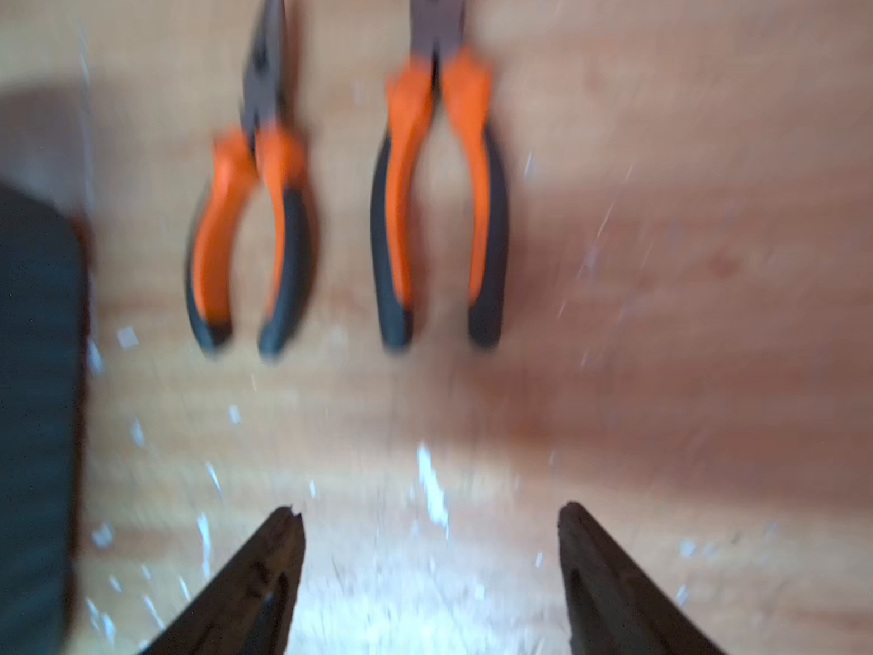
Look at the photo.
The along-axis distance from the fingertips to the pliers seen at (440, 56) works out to 0.117 m.
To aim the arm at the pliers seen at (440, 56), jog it 0.003 m to the right and 0.106 m up.
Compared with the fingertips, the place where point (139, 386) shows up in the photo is higher.
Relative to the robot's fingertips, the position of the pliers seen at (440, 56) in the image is higher.
